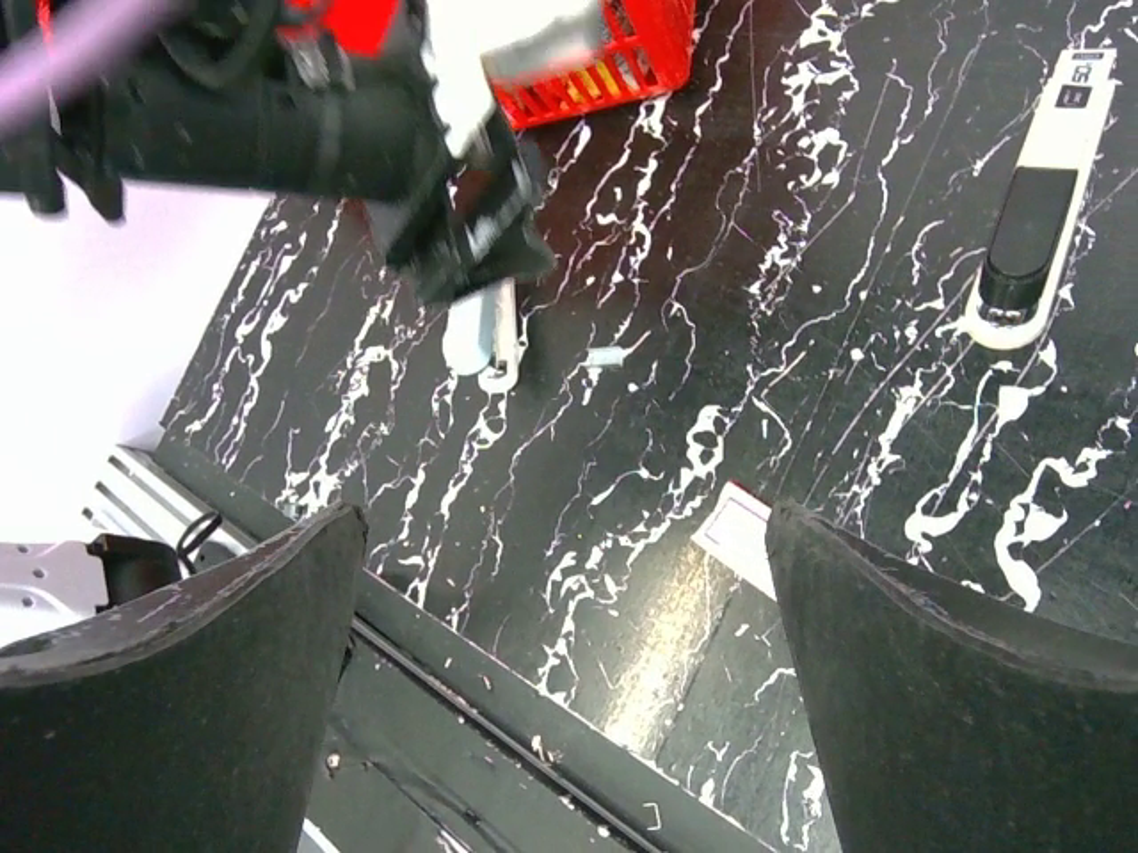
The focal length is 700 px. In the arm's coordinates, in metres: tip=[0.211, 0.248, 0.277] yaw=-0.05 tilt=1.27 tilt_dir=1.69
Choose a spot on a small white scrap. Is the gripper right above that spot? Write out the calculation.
Small white scrap: pixel (733, 534)
Where the gripper would land: (818, 623)
Error right in the picture ≈ -0.037 m
Error up in the picture ≈ 0.049 m
Picture right, in the arm's axes = (cos(yaw), sin(yaw)) = (cos(-0.05), sin(-0.05)) = (0.999, -0.050)
Picture up, in the arm's axes = (-sin(yaw), cos(yaw)) = (0.050, 0.999)
Move = error right · picture right + error up · picture up = -0.037 · (0.999, -0.050) + 0.049 · (0.050, 0.999) = (-0.035, 0.051) m
Target = tip + move = (0.211, 0.248) + (-0.035, 0.051) = (0.176, 0.299) m
Distance to move = √((-0.035)² + 0.051²) = 0.062 m
Lined up (within 0.02 m)? 0.062 ≥ 0.02, so no
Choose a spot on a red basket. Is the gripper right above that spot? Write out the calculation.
Red basket: pixel (646, 61)
Where the gripper would land: (818, 623)
Error right in the picture ≈ -0.052 m
Error up in the picture ≈ 0.363 m
Picture right, in the arm's axes = (cos(yaw), sin(yaw)) = (cos(-0.05), sin(-0.05)) = (0.999, -0.050)
Picture up, in the arm's axes = (-sin(yaw), cos(yaw)) = (0.050, 0.999)
Move = error right · picture right + error up · picture up = -0.052 · (0.999, -0.050) + 0.363 · (0.050, 0.999) = (-0.034, 0.365) m
Target = tip + move = (0.211, 0.248) + (-0.034, 0.365) = (0.177, 0.613) m
Distance to move = √((-0.034)² + 0.365²) = 0.367 m
Lined up (within 0.02 m)? 0.367 ≥ 0.02, so no
